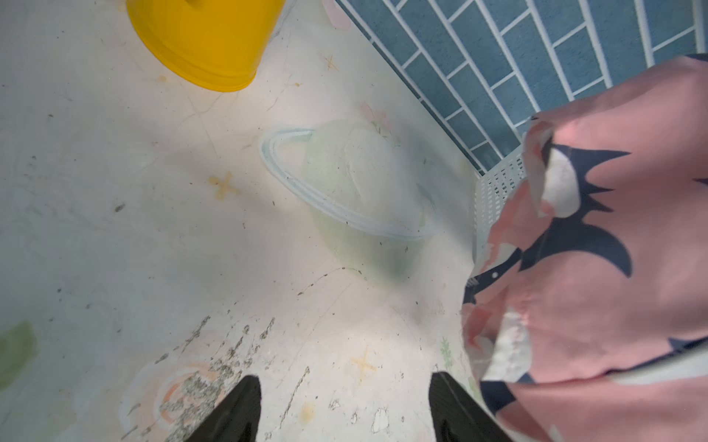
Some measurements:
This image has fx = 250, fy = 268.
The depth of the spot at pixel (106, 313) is 13.3 cm.
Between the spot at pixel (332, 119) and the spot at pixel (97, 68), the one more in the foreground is the spot at pixel (97, 68).
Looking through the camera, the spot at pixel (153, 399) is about 13.6 cm away.
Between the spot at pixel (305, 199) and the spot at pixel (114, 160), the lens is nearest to the spot at pixel (114, 160).
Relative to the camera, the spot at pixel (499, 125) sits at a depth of 45.8 cm.
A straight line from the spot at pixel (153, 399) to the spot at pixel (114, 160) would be 13.4 cm long.
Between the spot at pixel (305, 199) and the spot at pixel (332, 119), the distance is 10.8 cm.
